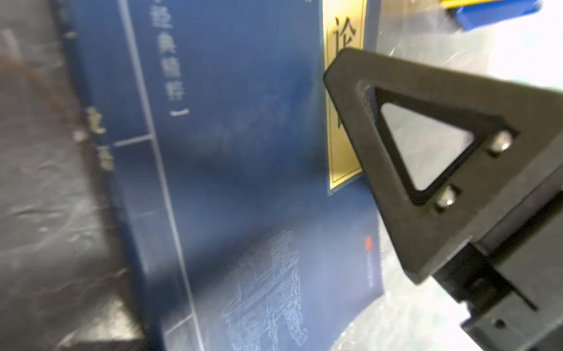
- depth of the spot at pixel (313, 146)
- About 0.142 meters.
- From where this photo was taken, how far away is the spot at pixel (162, 184)?
- I'd estimate 0.092 meters.
- The spot at pixel (226, 28) and the spot at pixel (377, 25): which is further from the camera?
- The spot at pixel (377, 25) is the more distant one.
- Looking at this photo, what's the depth of the spot at pixel (175, 310)?
- About 0.099 meters.
